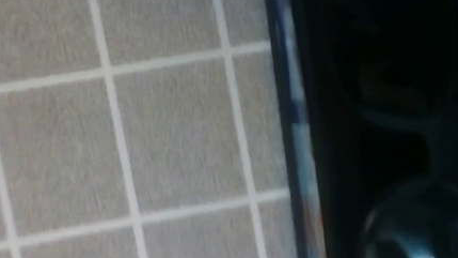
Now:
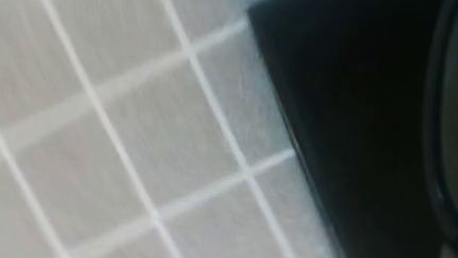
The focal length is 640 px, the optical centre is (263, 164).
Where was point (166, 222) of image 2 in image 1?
[113, 80]
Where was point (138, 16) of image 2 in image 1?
out of view
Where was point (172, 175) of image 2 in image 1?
[138, 29]
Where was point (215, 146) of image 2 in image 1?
[197, 12]
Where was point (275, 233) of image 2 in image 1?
[234, 130]
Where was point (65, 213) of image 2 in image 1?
out of view
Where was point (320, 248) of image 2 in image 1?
[276, 161]
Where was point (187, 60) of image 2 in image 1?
out of view
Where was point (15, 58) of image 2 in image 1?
out of view
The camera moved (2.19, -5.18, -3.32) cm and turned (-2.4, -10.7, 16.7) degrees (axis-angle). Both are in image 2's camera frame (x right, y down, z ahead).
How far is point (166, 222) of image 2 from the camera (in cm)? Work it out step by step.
Same point in image 1: (113, 80)
Lens distortion: small
Corrected for the turn = (113, 80) rotated by (2.4, 10.7, -16.7) degrees = (212, 84)
Shift in y = 84 - 222 = -138 px
Pixels from centre = 84 - 164 = -80 px
Depth = (focal length * move down - pixels from centre * move ahead) / shift = (640 * (-5.18) - (-80) * (-3.32)) / (-138) = (-3315.2 - 265.6) / (-138) = -3580.8 / (-138) = 25.9 cm
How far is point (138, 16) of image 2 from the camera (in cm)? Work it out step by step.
Same point in image 1: out of view, so can't triangulate
Depth: about 25.4 cm
